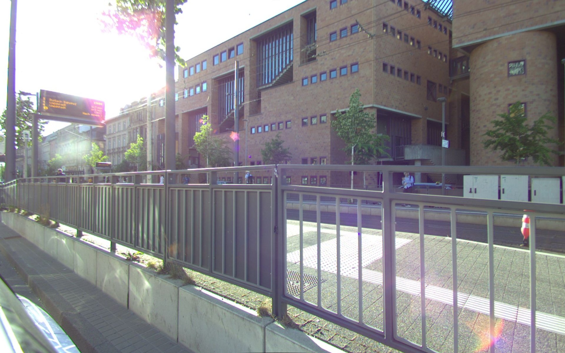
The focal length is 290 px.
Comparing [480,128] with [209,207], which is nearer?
[209,207]

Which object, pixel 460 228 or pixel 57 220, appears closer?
pixel 57 220

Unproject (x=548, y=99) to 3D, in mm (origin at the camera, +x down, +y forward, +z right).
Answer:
(-5651, 22521, 20768)

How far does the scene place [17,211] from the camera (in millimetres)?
8156

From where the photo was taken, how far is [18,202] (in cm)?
820

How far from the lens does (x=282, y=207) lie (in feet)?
48.3

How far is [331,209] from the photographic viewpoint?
12881 millimetres

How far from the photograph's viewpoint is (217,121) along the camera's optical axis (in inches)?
1784

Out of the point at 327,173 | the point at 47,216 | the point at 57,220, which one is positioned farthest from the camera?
the point at 327,173

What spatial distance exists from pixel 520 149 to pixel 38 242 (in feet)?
79.2

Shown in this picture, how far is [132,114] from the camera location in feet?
205

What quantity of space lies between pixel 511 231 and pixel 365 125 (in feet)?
25.5

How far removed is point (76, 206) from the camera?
467 cm

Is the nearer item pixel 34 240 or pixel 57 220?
pixel 57 220

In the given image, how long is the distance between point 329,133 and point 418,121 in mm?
10698

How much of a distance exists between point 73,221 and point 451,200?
43.6 feet

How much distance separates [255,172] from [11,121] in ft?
83.8

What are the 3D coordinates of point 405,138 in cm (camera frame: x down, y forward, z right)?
(-395, 3275, 1422)

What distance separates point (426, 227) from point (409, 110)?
25.5m

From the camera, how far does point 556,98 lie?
22.8 m

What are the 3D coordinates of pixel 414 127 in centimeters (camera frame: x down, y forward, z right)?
(-526, 3313, 1538)

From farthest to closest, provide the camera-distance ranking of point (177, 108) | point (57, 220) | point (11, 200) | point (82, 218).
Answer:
point (11, 200) > point (57, 220) > point (82, 218) > point (177, 108)

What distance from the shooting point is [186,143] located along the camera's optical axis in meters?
50.5
